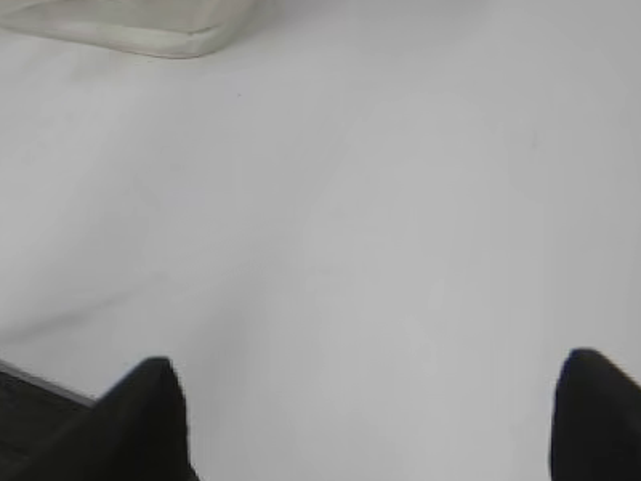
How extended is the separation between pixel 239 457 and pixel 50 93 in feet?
0.764

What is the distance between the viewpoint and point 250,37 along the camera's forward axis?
0.460 m

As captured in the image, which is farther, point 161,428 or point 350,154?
point 350,154

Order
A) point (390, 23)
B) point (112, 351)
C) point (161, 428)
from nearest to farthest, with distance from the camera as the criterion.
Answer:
point (161, 428), point (112, 351), point (390, 23)

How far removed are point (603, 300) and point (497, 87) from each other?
0.454ft

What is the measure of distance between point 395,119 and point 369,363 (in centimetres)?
14.2

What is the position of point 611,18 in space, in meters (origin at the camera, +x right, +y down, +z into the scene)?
(0.170, -0.130, 0.453)

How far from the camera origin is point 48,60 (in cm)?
45.7

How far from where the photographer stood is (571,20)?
454 millimetres

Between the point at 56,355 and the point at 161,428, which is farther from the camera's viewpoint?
the point at 56,355

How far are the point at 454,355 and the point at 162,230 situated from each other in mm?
155

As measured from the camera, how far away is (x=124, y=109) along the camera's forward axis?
43.5cm

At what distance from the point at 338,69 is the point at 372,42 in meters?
0.028

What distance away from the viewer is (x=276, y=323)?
1.188 feet

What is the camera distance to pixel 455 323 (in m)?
0.356

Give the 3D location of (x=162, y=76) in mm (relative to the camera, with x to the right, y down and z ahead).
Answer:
(-87, -91, 447)

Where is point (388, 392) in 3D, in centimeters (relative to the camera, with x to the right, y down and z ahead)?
(3.0, 6.6, 34.1)

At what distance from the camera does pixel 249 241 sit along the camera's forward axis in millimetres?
386

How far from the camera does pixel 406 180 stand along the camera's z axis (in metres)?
0.400

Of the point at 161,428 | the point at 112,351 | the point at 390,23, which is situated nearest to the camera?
the point at 161,428

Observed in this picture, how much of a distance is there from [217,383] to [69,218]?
0.118m

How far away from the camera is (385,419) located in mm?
334
